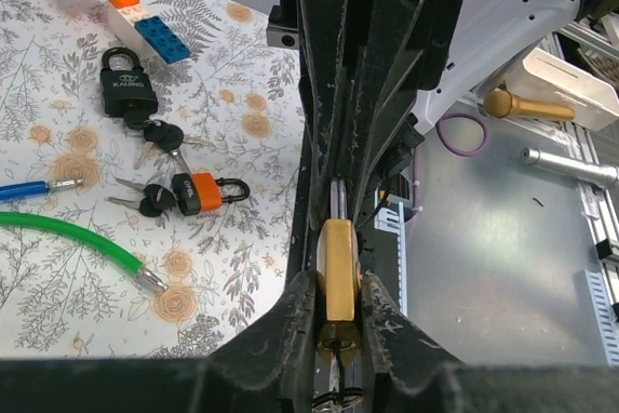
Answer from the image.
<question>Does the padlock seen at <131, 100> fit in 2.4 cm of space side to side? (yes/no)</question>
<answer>no</answer>
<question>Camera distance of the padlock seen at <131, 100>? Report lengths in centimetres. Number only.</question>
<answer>51.2</answer>
